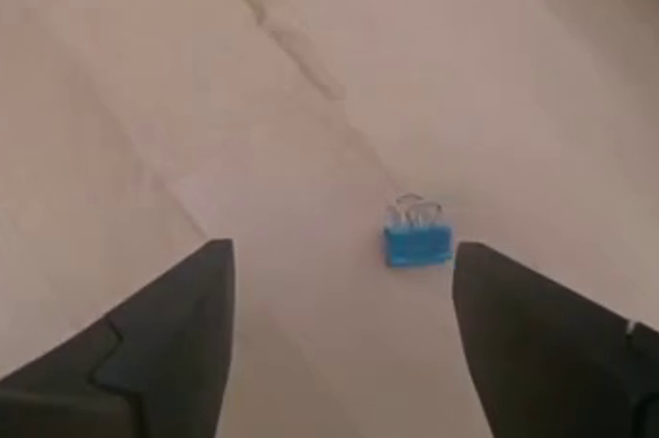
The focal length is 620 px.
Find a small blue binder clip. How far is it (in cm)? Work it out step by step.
Location: (419, 241)
Edges: (418, 196), (418, 266)
Span in pixels = 266 - 196 = 70 px
Physical span ≈ 1.8 cm
Distance from the camera = focal length · physical span / span in pixels = 620 · 1.8 / 70 = 15.9 cm
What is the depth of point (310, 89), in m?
0.164
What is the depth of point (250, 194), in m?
0.156
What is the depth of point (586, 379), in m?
0.066
